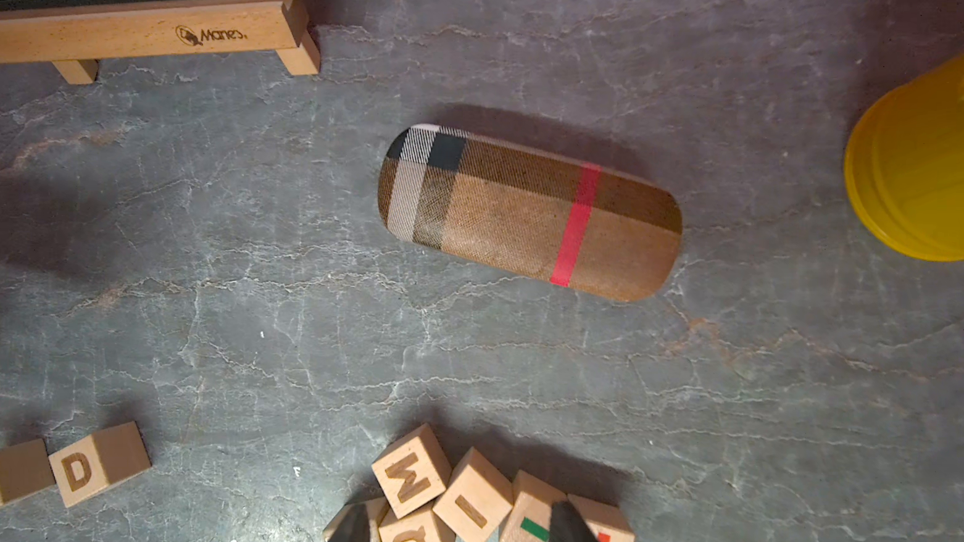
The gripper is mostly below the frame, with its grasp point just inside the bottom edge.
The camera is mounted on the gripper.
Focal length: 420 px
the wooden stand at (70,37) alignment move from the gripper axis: Left 21.0 cm, up 10.5 cm
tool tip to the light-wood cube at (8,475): 31.4 cm
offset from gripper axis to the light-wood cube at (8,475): Left 27.0 cm, down 11.3 cm
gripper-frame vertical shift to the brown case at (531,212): Up 3.0 cm
